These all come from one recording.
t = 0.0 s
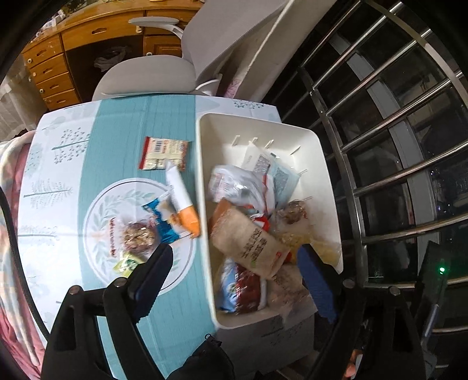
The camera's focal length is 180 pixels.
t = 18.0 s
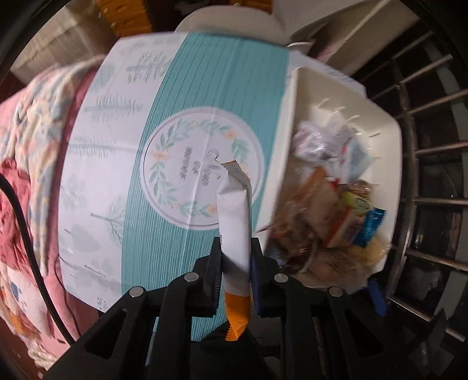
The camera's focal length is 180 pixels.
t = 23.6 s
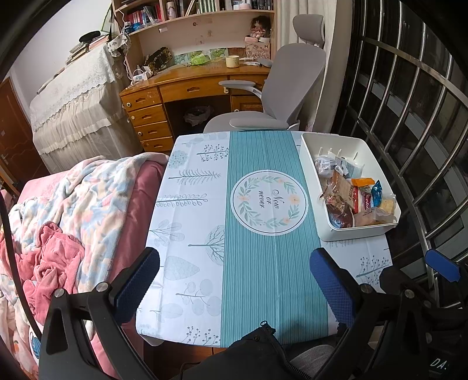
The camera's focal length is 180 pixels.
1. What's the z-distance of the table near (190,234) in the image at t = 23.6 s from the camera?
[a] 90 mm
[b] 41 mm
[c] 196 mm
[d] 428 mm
d
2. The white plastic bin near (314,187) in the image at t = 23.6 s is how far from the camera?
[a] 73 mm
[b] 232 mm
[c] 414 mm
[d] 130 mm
c
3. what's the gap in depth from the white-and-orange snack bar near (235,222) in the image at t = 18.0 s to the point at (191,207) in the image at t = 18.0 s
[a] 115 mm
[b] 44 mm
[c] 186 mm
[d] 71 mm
c
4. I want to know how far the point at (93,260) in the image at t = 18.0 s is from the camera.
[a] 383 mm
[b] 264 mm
b
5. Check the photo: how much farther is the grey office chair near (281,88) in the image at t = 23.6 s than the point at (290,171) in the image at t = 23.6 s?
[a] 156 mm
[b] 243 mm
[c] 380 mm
b
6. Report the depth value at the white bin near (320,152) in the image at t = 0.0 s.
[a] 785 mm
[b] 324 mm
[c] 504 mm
b
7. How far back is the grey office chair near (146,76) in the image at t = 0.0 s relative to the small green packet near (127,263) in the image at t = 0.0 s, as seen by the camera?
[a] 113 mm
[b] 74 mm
b
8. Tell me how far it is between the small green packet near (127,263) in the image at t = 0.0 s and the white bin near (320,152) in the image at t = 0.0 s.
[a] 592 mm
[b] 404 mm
b
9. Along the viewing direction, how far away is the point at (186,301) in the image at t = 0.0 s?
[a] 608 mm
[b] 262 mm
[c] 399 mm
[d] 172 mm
b
